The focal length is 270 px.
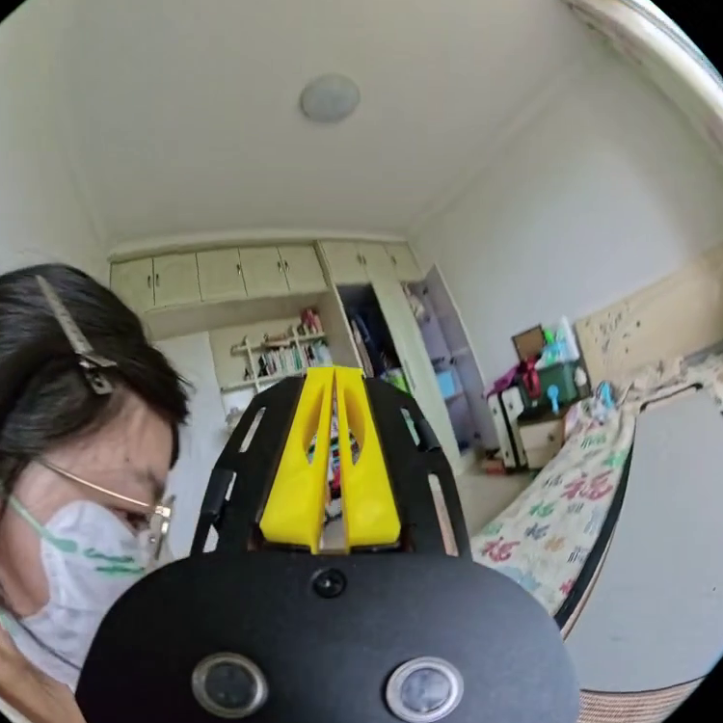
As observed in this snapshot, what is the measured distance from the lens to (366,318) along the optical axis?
11.378 ft

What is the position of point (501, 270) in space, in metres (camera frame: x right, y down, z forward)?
(1.696, -1.092, 2.966)

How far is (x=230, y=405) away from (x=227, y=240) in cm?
194.9

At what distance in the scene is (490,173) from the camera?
2.705 m

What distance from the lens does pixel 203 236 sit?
8.579 feet

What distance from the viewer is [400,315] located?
3.554 meters

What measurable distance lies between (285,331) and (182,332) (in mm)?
1338

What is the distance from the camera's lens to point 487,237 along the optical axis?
3.014 m

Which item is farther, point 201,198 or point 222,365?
point 222,365

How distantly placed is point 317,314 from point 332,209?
1.397m

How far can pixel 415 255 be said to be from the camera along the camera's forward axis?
408.8 cm

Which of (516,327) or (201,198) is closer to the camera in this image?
(201,198)

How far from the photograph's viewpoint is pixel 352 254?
354.9cm

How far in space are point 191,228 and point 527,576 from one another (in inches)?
147.09

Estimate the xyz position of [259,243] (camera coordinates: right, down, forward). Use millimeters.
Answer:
(-1214, -1471, 3016)

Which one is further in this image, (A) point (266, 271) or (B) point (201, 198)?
(A) point (266, 271)

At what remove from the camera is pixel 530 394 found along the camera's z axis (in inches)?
99.33

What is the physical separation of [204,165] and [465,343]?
3.616 m

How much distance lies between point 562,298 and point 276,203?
3.270 m

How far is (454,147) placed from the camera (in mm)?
2439

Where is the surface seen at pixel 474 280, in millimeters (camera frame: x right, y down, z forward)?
(1471, -1048, 3294)
